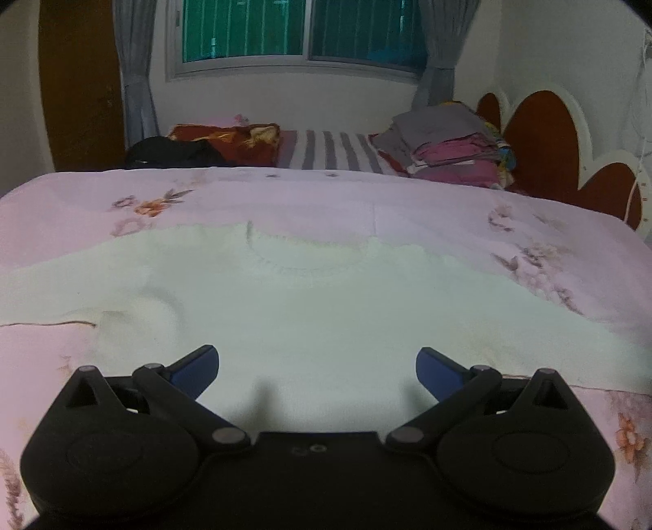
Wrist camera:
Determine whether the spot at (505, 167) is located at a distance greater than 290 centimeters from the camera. no
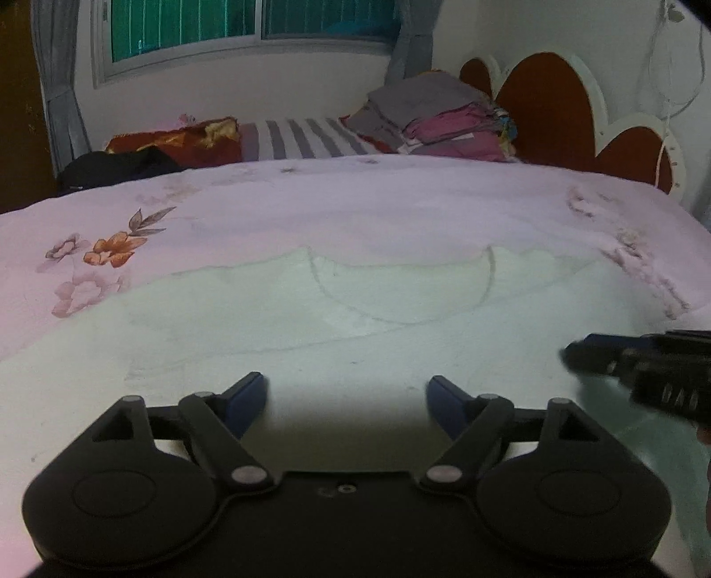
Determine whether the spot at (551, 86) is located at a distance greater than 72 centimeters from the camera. yes
